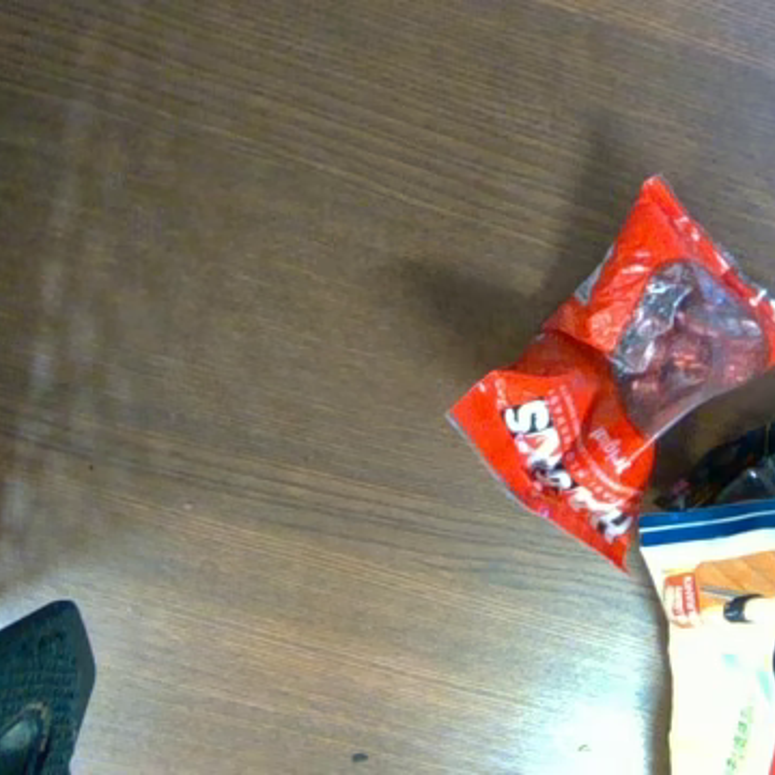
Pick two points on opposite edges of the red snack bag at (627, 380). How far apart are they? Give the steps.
True size ≈ 14.0 cm
Opposite edges: (524, 502), (731, 260)
Size in pixels = √((731 − 524)² + (502 − 260)²) = 318 px
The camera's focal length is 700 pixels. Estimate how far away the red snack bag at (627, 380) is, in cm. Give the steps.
Depth = focal length × true size ÷ size in pixels = 700 × 14.0 ÷ 318 = 30.8 cm
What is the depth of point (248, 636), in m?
0.362
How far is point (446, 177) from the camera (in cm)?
32.9
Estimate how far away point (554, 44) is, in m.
0.321
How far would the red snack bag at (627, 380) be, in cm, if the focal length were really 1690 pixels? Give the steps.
Depth = focal length × true size ÷ size in pixels = 1690 × 14.0 ÷ 318 = 74.4 cm
